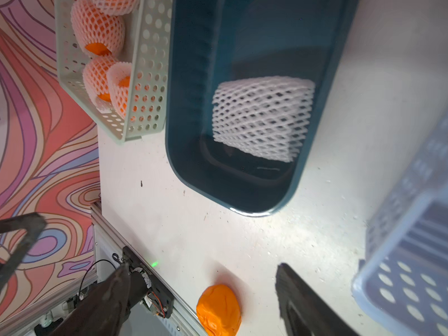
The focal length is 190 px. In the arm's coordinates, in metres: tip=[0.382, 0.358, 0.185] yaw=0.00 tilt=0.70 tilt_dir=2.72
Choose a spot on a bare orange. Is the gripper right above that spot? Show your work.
Bare orange: pixel (218, 310)
Where the gripper would land: (271, 209)
Offset right in the picture ≈ -0.081 m
Offset up in the picture ≈ -0.189 m
Picture right, in the arm's axes = (cos(yaw), sin(yaw)) = (cos(0.00), sin(0.00)) = (1.000, 0.000)
Picture up, in the arm's axes = (-sin(yaw), cos(yaw)) = (0.000, 1.000)
Move = offset right * picture right + offset up * picture up = -0.081 * (1.000, 0.000) + (-0.189) * (0.000, 1.000) = (-0.081, -0.189) m
Goal = tip + move = (0.382, 0.358) + (-0.081, -0.189) = (0.301, 0.169) m
Distance to move = sqrt((-0.081)^2 + (-0.189)^2) = 0.206 m
Lined up (within 0.02 m)? 0.206 >= 0.02, so no
